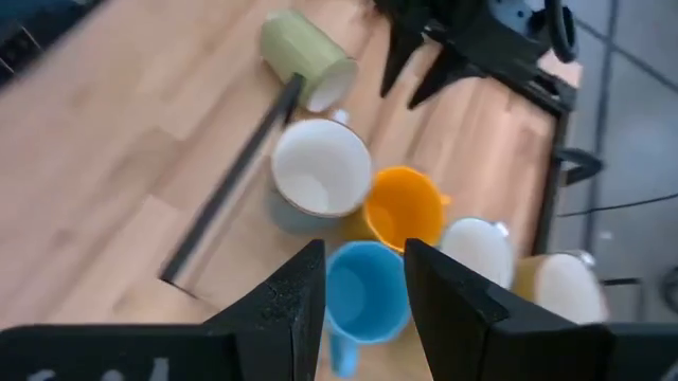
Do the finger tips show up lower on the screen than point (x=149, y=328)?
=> no
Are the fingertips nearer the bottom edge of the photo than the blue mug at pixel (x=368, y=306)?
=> no
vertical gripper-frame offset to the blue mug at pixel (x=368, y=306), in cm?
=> down 19.4 centimeters
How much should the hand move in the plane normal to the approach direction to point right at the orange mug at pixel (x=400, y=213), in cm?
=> right 6.7 centimeters / down 11.3 centimeters
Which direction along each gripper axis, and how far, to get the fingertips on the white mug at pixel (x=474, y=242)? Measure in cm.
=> right 12.9 centimeters / down 11.4 centimeters / forward 21.1 centimeters
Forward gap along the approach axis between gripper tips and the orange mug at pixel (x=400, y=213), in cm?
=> 28.2 centimeters
